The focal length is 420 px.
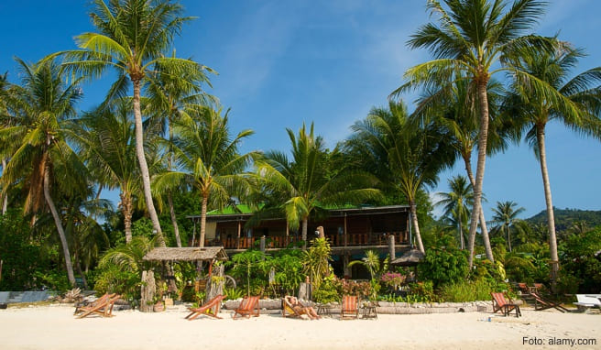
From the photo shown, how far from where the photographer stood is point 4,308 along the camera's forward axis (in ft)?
49.4

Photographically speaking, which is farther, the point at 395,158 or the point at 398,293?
the point at 395,158

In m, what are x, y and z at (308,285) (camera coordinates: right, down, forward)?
(0.24, 3.47, 13.23)

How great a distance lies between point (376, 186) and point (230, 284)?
9673 mm

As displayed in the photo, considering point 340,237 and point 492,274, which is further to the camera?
point 340,237

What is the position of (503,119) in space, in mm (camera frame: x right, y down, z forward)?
(9140, -2497, 18969)

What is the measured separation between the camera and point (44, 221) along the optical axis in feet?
73.7

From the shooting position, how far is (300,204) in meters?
18.8

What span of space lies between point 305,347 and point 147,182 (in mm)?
11517

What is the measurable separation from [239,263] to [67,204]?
47.4ft

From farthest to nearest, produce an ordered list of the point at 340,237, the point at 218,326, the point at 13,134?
the point at 340,237, the point at 13,134, the point at 218,326

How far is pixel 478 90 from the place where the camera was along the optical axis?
15.3m

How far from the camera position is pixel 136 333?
9.08 meters

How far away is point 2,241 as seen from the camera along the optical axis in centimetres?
1833

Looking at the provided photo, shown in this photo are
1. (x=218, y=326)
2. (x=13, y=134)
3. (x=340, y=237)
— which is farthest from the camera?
(x=340, y=237)

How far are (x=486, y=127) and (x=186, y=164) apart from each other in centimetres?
1285

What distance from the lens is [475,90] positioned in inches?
615

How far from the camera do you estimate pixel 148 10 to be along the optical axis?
675 inches

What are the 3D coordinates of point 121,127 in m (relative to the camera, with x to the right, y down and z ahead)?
(-8.10, -2.13, 19.05)

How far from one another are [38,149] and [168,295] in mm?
10024

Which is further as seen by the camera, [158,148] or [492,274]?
[158,148]

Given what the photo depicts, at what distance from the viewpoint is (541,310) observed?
13.4 metres

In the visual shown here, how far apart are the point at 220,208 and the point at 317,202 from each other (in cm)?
557
